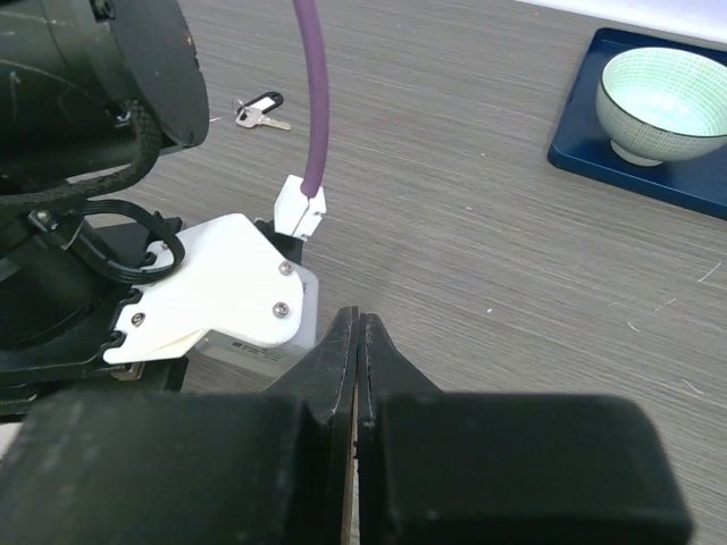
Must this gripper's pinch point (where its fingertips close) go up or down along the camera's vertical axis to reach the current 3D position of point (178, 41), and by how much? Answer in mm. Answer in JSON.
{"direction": "up", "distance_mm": 85}

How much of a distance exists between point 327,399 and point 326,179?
1.024 feet

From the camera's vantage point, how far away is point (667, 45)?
1.478ft

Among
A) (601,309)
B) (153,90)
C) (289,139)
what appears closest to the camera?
(153,90)

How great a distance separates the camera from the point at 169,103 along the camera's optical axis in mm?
116

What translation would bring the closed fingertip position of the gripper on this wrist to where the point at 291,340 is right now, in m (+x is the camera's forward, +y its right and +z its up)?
(0.012, -0.024, -0.007)

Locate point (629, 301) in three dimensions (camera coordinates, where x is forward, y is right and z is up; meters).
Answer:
(0.305, 0.183, -0.020)

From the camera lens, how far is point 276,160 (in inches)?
15.19

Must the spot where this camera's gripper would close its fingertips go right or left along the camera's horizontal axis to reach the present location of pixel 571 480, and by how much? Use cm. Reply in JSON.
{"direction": "right", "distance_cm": 1.7}

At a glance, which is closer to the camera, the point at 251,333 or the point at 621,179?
the point at 251,333

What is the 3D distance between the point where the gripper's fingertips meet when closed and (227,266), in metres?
0.051

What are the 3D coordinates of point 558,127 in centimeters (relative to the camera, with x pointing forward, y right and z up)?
(39.4, 17.2, 12.9)

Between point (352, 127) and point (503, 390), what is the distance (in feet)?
0.861

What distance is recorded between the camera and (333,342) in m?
0.113

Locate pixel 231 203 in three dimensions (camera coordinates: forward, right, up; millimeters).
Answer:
(360, -109, 55)

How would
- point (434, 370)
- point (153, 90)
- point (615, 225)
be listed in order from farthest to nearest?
point (615, 225)
point (434, 370)
point (153, 90)

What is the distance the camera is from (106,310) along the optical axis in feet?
0.559

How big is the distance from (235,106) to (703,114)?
1.328 feet

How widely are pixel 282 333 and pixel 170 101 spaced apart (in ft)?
0.269

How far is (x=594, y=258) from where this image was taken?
1.065 ft

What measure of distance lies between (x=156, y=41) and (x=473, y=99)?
36.4 cm

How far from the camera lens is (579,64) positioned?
0.452 meters

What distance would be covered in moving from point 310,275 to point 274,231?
0.023 metres

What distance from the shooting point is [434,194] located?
361mm

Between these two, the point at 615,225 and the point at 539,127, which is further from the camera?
the point at 539,127

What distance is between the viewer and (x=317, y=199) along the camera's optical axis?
0.176 meters
